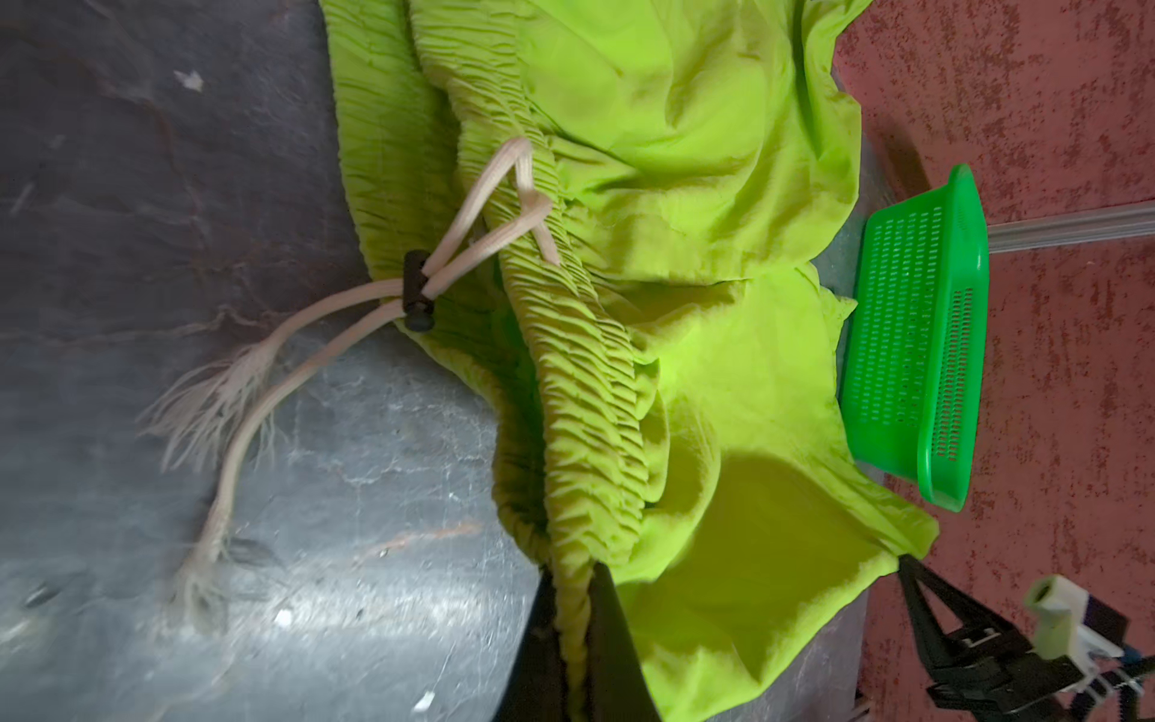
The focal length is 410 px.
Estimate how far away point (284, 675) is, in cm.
15.8
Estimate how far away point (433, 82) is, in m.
0.162
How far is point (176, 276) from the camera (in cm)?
13.5
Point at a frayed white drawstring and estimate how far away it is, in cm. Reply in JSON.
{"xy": [194, 414], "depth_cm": 13.9}
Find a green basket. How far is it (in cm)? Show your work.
Pixel: (912, 384)
Edge pixels: (902, 476), (933, 190)
Apparent span = √((933 - 902)² + (476 - 190)²) = 288 px
Physical span ≈ 31.7 cm
Distance = focal length · physical span / apparent span = 410 · 31.7 / 288 = 45.1 cm
